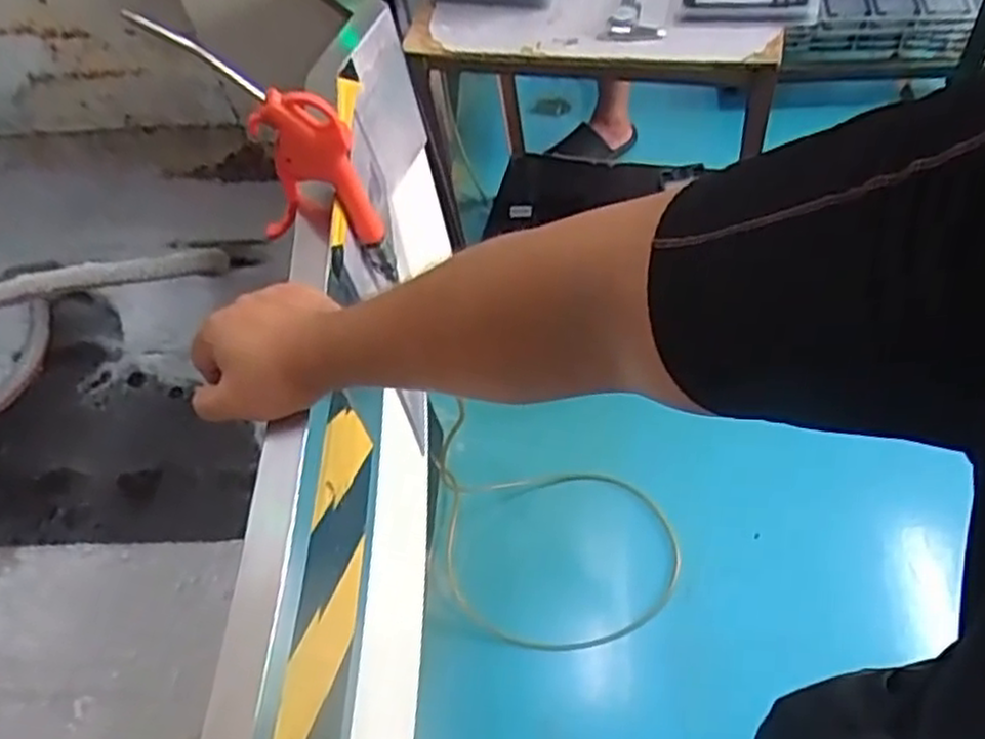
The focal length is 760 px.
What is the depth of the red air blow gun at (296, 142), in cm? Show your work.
Edge pixels: (121, 13), (383, 241)
True span: about 25.9 cm
Span in pixels = sqrt((383 - 121)^2 + (241 - 13)^2) = 347 px
Depth = focal length * true span / span in pixels = 760 * 25.9 / 347 = 56.7 cm
